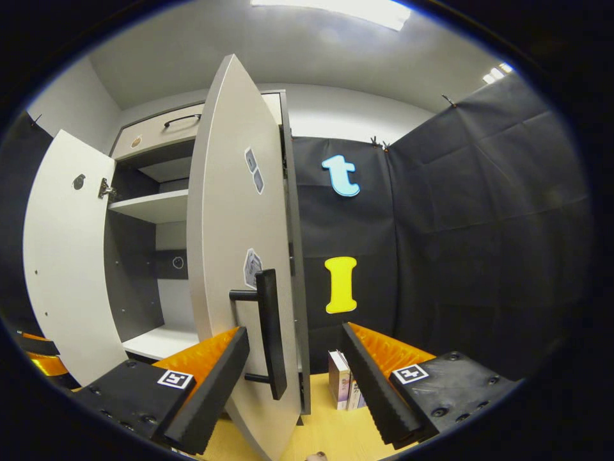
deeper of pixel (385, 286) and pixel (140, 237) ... pixel (385, 286)
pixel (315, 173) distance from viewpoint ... 111.0cm
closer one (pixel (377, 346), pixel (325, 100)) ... pixel (377, 346)
